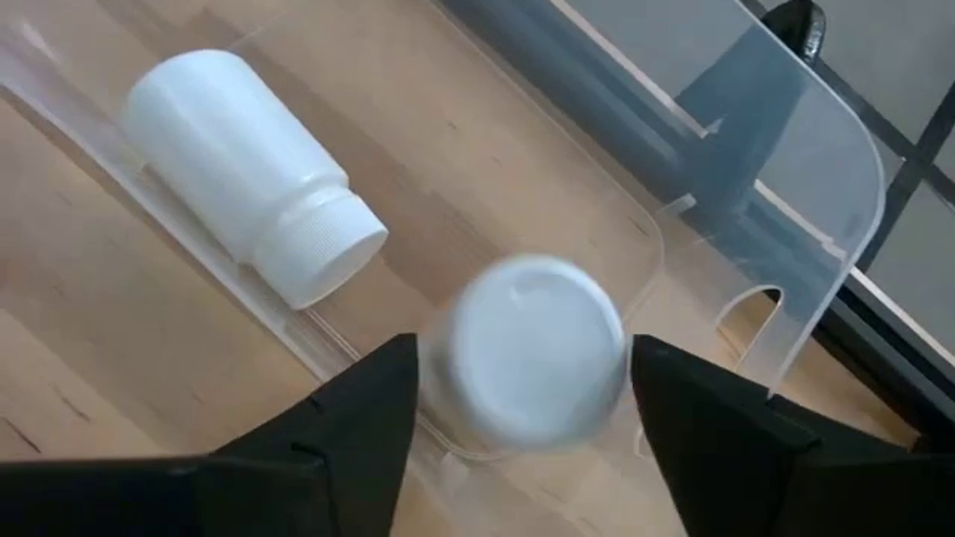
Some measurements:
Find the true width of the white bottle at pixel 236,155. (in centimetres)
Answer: The white bottle at pixel 236,155: about 3.7 cm.
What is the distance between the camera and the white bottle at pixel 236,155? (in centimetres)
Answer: 12.2 cm from the camera.
